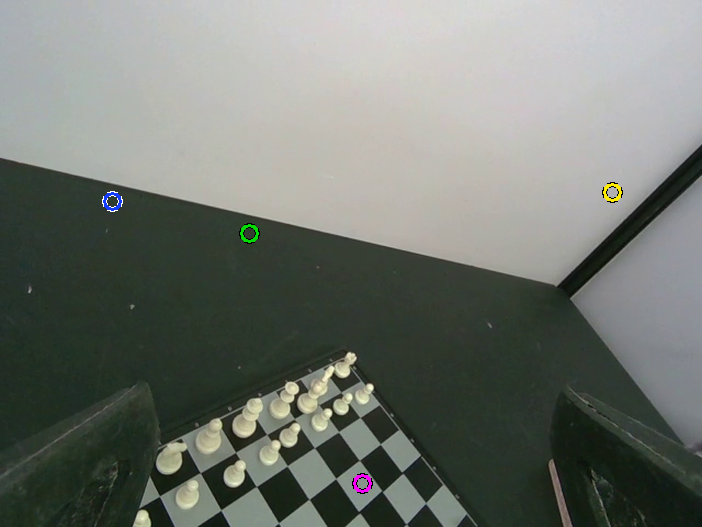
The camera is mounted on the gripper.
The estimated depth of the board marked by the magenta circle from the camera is 374 mm.
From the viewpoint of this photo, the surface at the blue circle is 516 mm away.
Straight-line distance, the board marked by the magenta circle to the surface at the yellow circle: 717 mm.
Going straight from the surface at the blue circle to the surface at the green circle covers 169 mm.
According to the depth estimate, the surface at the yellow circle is 797 mm from the camera.
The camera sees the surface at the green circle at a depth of 587 mm.
